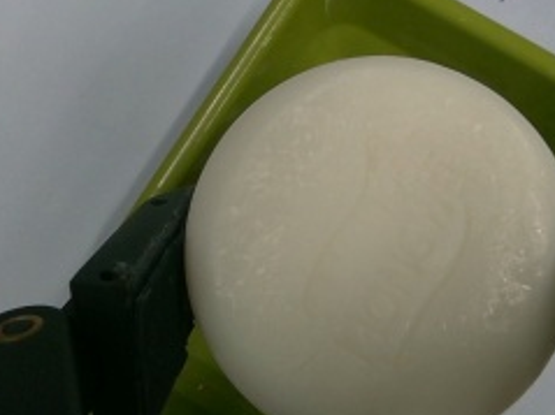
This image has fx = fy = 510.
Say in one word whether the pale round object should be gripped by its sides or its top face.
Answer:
Sides
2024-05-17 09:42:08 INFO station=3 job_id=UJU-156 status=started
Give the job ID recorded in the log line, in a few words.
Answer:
UJU-156
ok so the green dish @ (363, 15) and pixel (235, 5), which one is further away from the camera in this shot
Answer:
Pixel (235, 5)
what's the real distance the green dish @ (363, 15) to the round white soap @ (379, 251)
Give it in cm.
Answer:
Approx. 9.3 cm
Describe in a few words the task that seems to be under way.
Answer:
Picking up or placing a soap bar
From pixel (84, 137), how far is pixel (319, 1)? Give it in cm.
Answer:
Approx. 8.3 cm
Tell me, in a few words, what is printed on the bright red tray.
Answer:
The tray is green, with no visible print.
